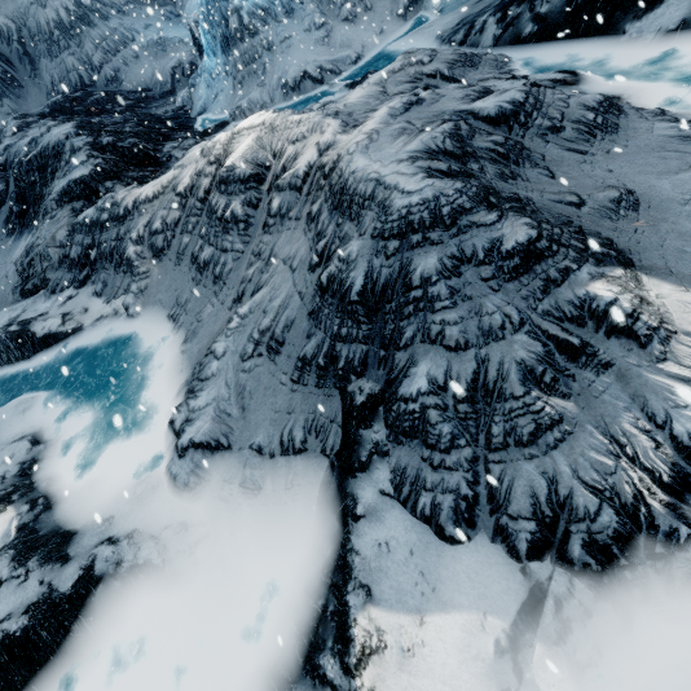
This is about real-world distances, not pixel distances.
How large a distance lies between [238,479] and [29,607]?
227 cm

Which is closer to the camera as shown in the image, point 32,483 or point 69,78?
point 32,483

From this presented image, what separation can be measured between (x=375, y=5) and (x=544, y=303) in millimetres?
14944

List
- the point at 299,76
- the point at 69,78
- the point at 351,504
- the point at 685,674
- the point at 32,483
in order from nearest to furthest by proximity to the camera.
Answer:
1. the point at 685,674
2. the point at 351,504
3. the point at 32,483
4. the point at 299,76
5. the point at 69,78

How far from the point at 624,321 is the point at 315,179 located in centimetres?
397

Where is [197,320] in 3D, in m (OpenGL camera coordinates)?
(-2.33, 0.41, -6.33)

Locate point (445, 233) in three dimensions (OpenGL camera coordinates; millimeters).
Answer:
(881, 1003, -3674)

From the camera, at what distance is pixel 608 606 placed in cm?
283

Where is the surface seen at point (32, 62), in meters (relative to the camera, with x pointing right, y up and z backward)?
(-19.36, 17.52, -23.47)

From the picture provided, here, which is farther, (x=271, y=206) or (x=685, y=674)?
(x=271, y=206)

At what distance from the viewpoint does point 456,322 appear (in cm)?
352

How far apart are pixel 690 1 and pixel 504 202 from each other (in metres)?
5.99

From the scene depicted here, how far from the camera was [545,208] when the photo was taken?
4.05 metres

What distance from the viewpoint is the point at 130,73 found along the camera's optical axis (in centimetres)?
2304

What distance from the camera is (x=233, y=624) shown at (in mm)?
3699

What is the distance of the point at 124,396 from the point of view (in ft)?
21.5

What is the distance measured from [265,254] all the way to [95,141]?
9526 mm

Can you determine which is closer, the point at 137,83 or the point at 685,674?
the point at 685,674

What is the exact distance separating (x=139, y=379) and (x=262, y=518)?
3755 mm

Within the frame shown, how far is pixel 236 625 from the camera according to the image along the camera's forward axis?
3687 mm

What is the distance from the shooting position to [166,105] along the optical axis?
801 inches

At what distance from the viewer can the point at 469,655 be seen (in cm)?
285

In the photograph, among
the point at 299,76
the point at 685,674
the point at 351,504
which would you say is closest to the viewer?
the point at 685,674
